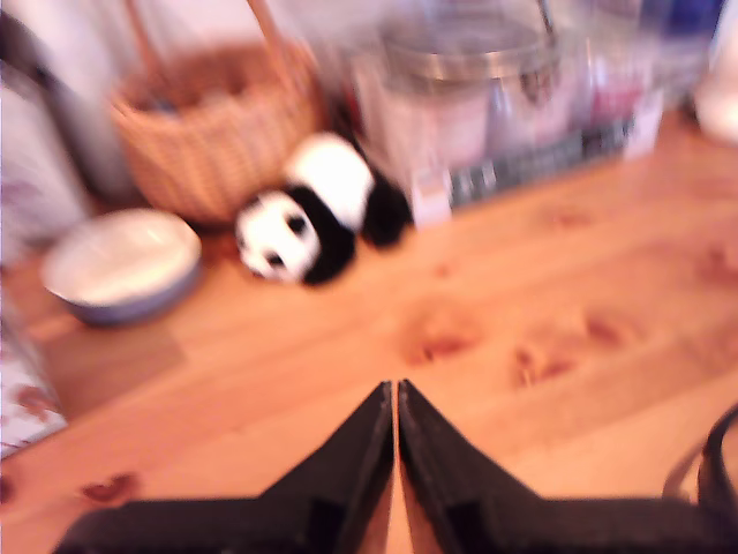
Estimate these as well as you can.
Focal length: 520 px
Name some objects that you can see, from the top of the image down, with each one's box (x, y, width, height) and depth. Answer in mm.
1. wicker basket: [112, 0, 213, 224], 449 mm
2. glass jar: [385, 12, 203, 147], 477 mm
3. panda plush toy: [235, 133, 176, 152], 452 mm
4. white bowl: [42, 209, 160, 115], 463 mm
5. white box: [0, 300, 67, 158], 341 mm

